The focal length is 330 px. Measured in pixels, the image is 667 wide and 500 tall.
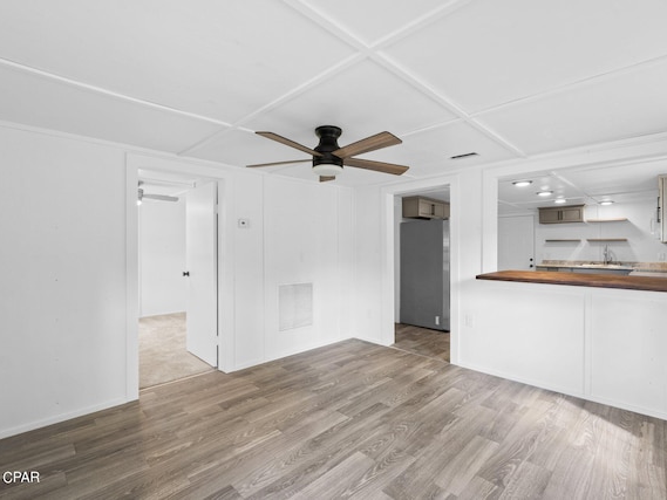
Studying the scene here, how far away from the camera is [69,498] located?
1818 millimetres

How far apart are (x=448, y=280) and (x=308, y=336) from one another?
239 centimetres

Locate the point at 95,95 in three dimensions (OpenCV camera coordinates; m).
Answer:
(-1.44, -0.93, 1.99)

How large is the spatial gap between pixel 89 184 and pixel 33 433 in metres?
1.97

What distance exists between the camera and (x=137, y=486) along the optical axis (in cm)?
191

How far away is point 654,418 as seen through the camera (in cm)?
267

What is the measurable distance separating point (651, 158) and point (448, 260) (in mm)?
2779

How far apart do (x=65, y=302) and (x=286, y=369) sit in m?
2.18

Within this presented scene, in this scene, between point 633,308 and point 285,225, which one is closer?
point 633,308

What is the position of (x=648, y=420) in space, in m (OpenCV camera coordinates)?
(2.48, 1.35, 2.63)

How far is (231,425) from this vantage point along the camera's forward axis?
2.57 metres

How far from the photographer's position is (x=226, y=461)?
2140mm

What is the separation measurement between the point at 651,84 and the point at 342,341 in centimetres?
410

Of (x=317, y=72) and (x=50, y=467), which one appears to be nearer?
(x=317, y=72)

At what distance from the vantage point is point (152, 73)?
5.71ft

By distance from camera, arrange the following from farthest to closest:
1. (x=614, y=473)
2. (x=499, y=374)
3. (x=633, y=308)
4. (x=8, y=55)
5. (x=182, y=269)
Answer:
(x=182, y=269) → (x=499, y=374) → (x=633, y=308) → (x=614, y=473) → (x=8, y=55)

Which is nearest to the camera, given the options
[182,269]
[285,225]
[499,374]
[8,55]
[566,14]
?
[566,14]

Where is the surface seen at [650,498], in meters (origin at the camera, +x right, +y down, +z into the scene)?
(1.72, 1.35, 1.82)

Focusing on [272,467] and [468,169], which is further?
[468,169]

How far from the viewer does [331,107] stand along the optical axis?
6.89 feet

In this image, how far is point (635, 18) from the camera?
1.32 m

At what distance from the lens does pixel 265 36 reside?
1.44m

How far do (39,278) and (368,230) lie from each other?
364 cm
